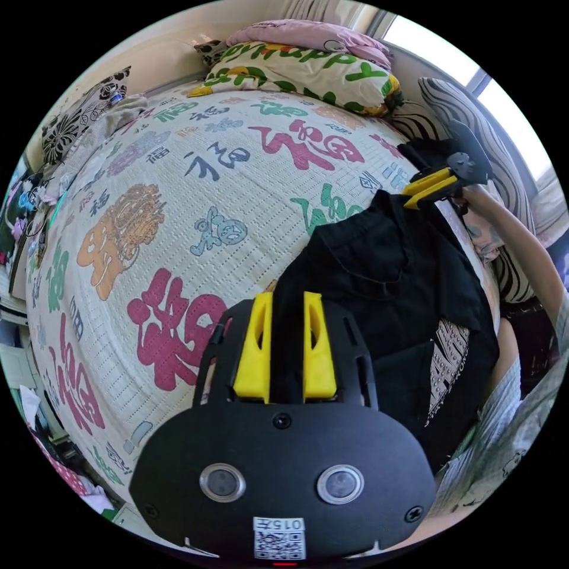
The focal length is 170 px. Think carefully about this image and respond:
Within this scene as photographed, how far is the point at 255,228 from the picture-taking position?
197mm

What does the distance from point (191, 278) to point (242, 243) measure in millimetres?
73

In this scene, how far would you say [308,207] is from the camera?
213 millimetres

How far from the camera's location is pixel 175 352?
153 millimetres

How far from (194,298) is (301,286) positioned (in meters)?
0.12

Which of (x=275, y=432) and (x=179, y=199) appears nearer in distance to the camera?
(x=275, y=432)

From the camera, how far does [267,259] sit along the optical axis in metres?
0.19

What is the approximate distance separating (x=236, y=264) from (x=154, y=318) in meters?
0.12

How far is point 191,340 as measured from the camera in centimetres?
15.9

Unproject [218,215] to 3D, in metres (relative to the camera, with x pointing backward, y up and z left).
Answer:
(-0.195, 0.098, 0.092)

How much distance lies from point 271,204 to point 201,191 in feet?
0.36

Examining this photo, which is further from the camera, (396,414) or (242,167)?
(242,167)

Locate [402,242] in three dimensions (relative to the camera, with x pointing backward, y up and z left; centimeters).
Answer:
(-21.9, 7.4, -18.0)

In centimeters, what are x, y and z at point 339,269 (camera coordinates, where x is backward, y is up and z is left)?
(-19.1, 2.4, -6.2)

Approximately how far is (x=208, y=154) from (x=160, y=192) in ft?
0.36

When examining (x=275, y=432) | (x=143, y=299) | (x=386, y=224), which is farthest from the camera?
(x=386, y=224)

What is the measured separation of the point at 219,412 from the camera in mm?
46

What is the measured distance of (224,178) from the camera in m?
0.21

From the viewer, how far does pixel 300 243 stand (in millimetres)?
199

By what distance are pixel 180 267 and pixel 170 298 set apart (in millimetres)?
39

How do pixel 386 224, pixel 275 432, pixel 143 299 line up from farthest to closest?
pixel 386 224
pixel 143 299
pixel 275 432

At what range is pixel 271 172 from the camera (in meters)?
0.22

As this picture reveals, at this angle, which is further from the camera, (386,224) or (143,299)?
(386,224)
